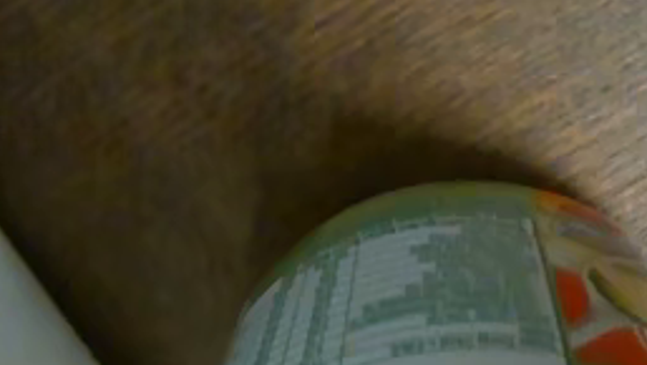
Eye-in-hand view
Along the camera's viewing axis, the spot at (137,174) is 4.5 inches out.
From the lens, the spot at (469,84) is about 4.1 inches away.
In camera coordinates, the spot at (416,66) has a depth of 4.1 inches.
The camera sees the spot at (504,187) at a depth of 4.1 inches.
Relative to the camera, the spot at (64,16) sits at a depth of 4.2 inches.
